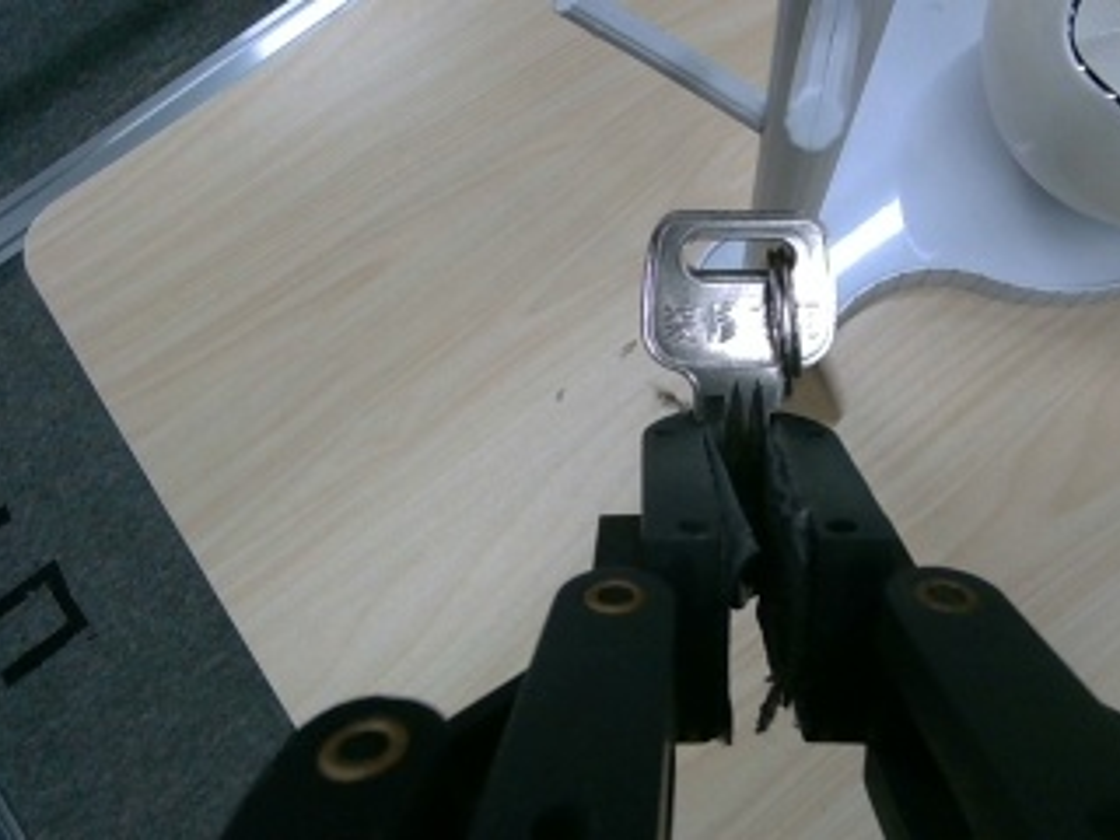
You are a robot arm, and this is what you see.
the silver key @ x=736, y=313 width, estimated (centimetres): 3.0
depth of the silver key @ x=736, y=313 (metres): 0.117
